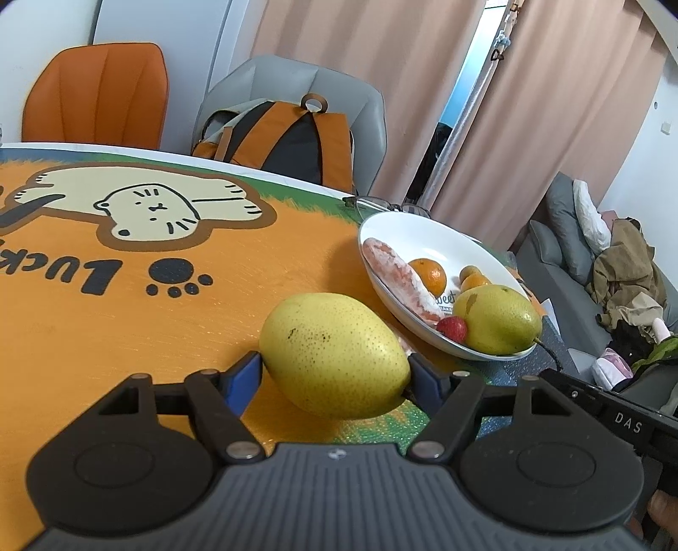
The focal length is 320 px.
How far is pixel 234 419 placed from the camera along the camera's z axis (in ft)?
0.229

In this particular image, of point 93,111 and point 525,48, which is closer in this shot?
point 93,111

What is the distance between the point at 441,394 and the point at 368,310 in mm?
52

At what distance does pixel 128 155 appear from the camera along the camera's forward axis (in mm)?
345

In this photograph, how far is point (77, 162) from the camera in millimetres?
295

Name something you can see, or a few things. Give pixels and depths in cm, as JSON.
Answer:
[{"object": "large yellow pear", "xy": [335, 354], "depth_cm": 12.3}, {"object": "counter", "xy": [127, 331], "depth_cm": 17.2}]

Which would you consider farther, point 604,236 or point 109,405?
point 604,236

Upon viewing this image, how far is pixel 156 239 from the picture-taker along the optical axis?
246 mm

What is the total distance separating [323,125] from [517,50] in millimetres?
1268

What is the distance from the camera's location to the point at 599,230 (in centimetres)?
142.0

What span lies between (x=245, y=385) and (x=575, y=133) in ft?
7.099

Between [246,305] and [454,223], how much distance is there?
5.617 feet

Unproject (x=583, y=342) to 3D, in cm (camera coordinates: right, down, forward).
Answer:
(122.8, 29.9, 118.6)

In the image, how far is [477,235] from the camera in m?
1.791

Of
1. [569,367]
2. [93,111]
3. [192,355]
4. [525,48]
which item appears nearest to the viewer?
[192,355]

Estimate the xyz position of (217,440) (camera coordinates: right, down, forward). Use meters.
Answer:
(-0.027, 0.036, 0.061)

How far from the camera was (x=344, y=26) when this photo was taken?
40.46 inches

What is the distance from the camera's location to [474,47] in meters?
1.145
